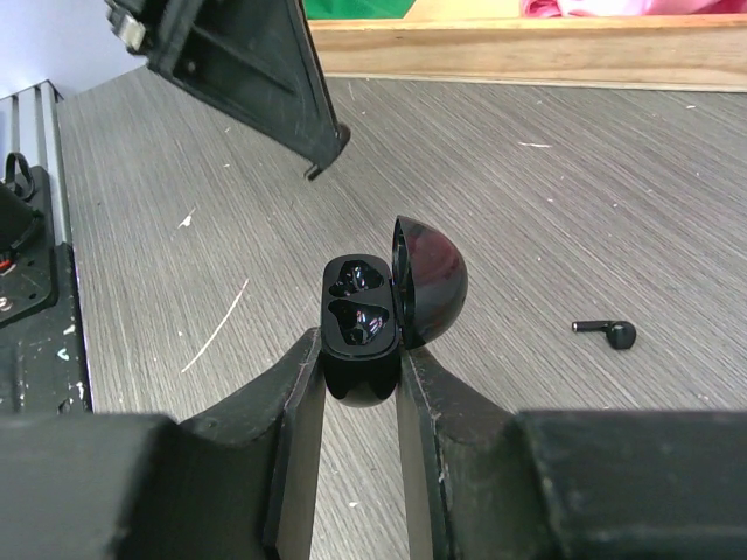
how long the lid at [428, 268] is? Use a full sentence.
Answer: The overall length of the lid at [428, 268] works out to 3.1 cm.
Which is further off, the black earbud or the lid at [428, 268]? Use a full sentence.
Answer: In this photo, of the black earbud and the lid at [428, 268], the more distant one is the black earbud.
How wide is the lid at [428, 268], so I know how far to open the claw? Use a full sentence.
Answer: The width across the lid at [428, 268] works out to 1.9 cm.
